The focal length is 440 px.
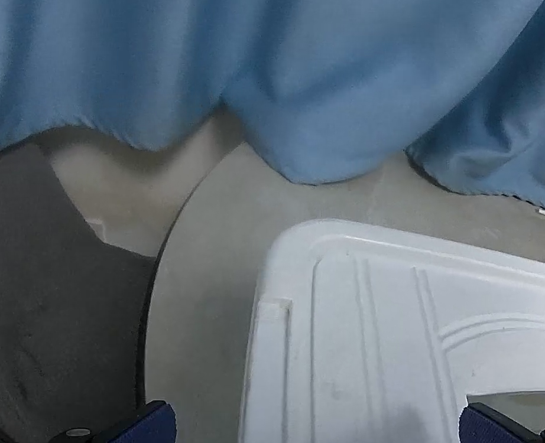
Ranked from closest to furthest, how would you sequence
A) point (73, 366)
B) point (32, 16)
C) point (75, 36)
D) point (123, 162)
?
point (32, 16)
point (75, 36)
point (73, 366)
point (123, 162)

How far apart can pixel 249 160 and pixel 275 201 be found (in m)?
0.094

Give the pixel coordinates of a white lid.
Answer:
(444, 363)

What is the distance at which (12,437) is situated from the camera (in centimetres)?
50.1

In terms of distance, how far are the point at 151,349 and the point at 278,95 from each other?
1.357ft

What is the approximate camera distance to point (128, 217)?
900 millimetres

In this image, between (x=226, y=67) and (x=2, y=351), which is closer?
(x=2, y=351)

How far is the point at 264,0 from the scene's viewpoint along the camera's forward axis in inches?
23.48

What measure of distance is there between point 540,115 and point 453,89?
0.181 meters

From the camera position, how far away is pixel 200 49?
619mm

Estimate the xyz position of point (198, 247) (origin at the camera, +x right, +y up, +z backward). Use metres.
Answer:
(-0.081, -0.027, -0.480)

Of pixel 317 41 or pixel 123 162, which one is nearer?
pixel 317 41

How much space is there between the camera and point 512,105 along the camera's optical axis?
610 millimetres

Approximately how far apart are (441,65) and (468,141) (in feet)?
0.548

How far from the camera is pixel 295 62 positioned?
2.024ft

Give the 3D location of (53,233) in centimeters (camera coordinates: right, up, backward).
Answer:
(-39.1, -0.8, -72.3)

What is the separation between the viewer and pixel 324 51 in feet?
1.951

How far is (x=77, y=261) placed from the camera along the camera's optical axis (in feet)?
2.566

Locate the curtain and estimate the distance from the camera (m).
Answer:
(266,38), 0.628 m
